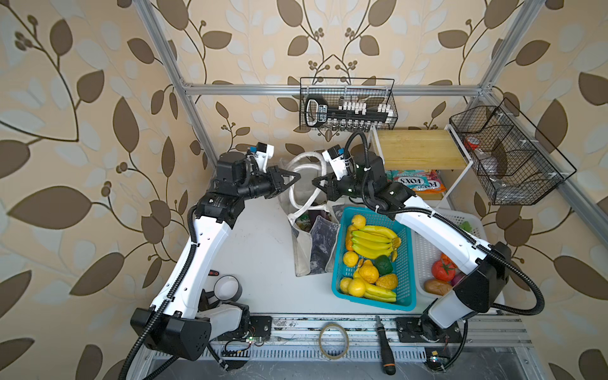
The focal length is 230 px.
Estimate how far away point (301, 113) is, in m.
0.83
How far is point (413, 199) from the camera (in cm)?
53.4
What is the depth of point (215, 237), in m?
0.45
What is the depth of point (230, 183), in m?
0.52
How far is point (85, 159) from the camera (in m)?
0.56
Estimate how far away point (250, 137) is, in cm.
113.8
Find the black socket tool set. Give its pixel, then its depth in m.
(350, 116), 0.849 m
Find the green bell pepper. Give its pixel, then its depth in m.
(383, 262), 0.833 m
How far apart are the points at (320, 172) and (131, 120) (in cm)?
59.9
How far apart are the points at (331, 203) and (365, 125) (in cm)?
33.2
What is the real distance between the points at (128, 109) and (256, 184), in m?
0.49
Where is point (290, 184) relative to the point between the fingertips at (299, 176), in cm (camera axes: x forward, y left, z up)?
-3.3, 2.3, -2.3
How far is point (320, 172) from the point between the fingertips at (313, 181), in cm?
5.2
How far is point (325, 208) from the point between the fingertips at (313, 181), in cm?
9.6
